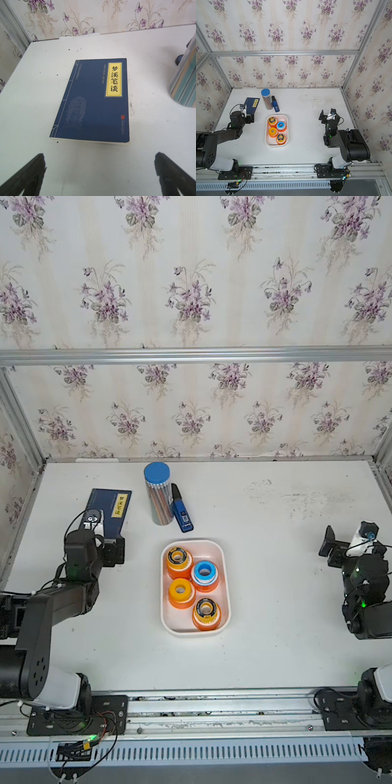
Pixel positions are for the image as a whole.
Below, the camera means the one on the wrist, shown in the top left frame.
After a 8.1 centimetres push forward along its pointing axis, is the end effector still shy of the dark blue book seen at [93, 105]? (Y/N) -> Y.
Which way should I jog the tool to line it up with the dark blue book seen at [93, 105], left or right? -> Left.
